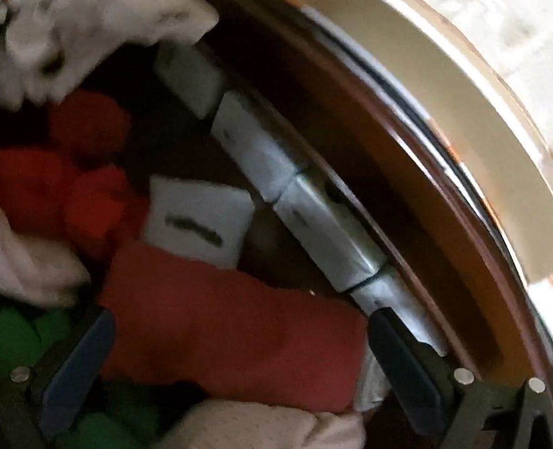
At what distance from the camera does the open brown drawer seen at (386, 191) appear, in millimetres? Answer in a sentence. The estimated depth of the open brown drawer seen at (386, 191) from the camera is 138 mm.
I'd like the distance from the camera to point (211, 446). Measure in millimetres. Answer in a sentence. The range from the camera to point (211, 446) is 95 mm.
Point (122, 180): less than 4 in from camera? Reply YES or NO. NO
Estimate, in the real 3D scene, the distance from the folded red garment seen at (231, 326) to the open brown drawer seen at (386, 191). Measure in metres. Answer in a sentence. From the folded red garment seen at (231, 326) to the open brown drawer seen at (386, 191) it is 0.092 m.
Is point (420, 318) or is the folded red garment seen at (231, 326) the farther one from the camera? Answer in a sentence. Measured from the camera, the farther of point (420, 318) and the folded red garment seen at (231, 326) is point (420, 318).
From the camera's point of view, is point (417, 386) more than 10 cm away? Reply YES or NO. NO
